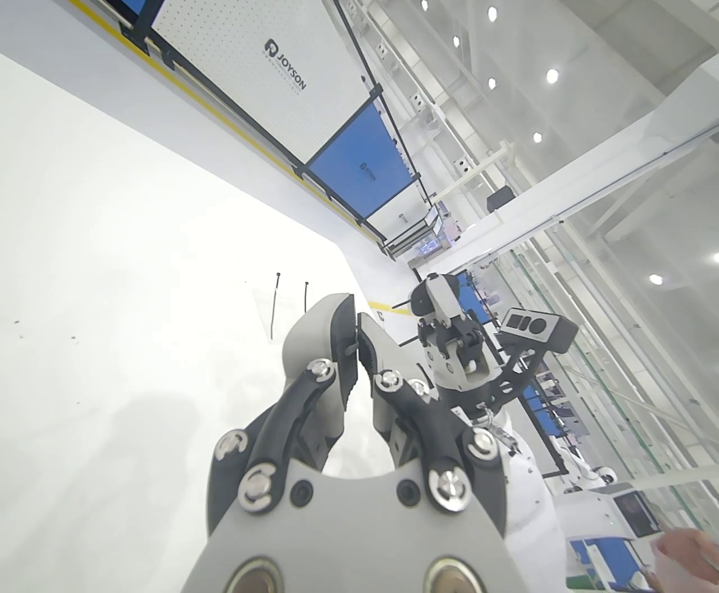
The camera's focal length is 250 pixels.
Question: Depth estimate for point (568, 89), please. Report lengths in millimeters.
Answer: The depth is 2688 millimeters.

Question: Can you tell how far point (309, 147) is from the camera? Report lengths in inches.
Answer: Point (309, 147) sits about 83 inches away.

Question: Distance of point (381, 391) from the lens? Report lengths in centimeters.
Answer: It's about 9 centimeters away.

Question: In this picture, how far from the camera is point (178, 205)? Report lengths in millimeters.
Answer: The depth is 324 millimeters.

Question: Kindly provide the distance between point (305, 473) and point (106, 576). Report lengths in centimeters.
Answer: It comes to 20 centimeters.

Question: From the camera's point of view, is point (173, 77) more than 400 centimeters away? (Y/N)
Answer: N

